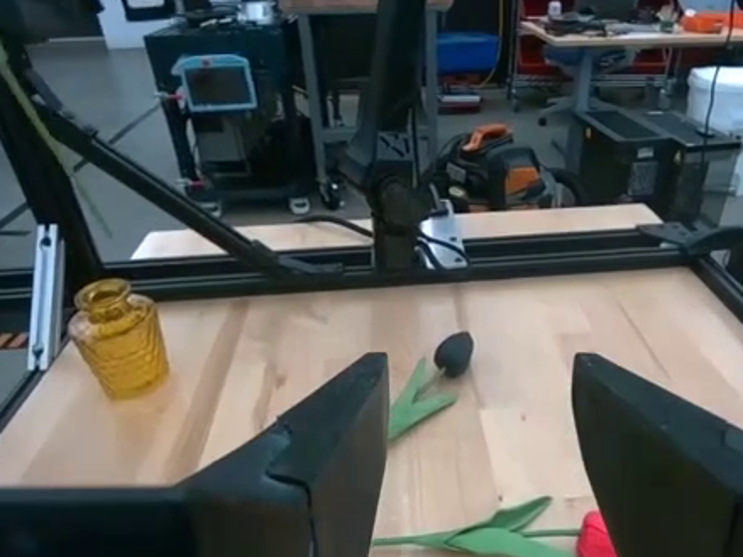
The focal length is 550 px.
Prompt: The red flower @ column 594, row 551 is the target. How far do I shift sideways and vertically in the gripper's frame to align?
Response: right by 9.5 cm and down by 23.2 cm

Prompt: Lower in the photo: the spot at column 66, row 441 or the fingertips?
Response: the spot at column 66, row 441

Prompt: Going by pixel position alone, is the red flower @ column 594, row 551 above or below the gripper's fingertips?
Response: below

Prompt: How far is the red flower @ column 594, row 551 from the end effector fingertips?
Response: ~30.4 cm

